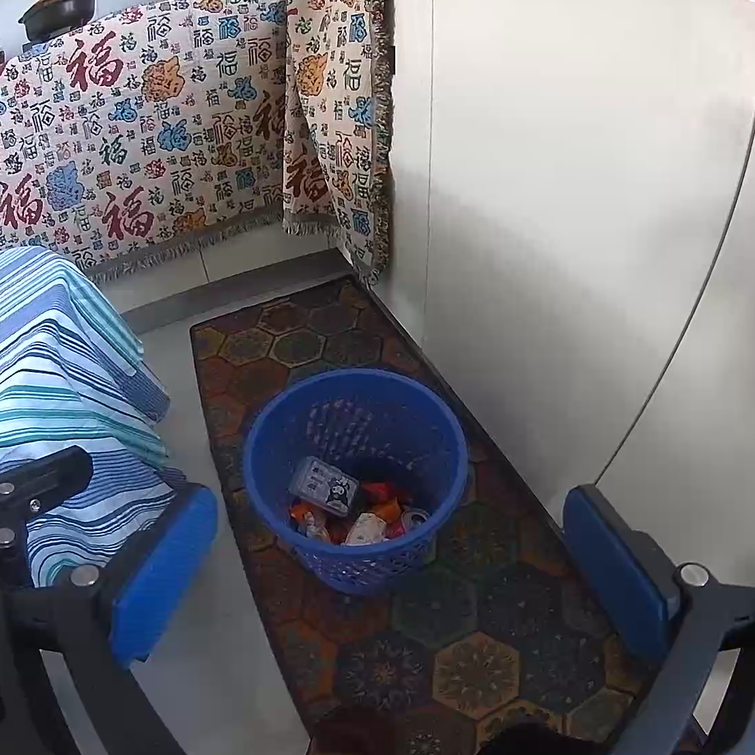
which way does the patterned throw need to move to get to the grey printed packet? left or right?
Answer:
right
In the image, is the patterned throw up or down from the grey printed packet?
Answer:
up
